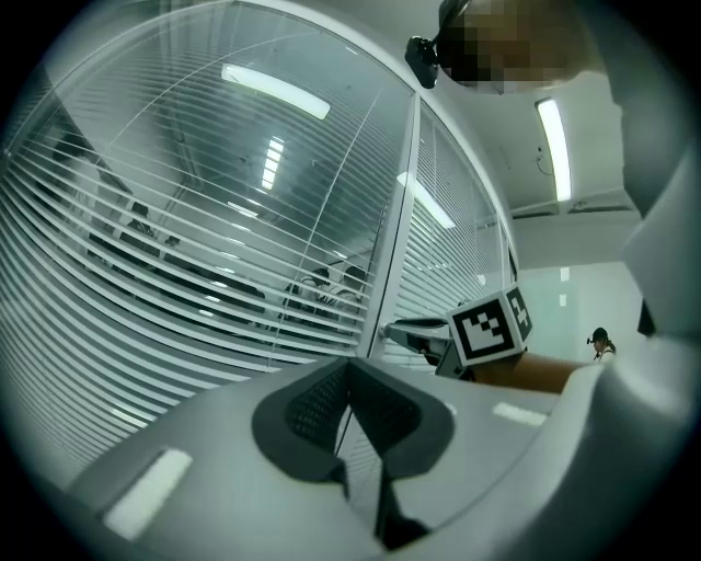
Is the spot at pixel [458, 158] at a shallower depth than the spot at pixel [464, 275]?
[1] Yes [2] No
2
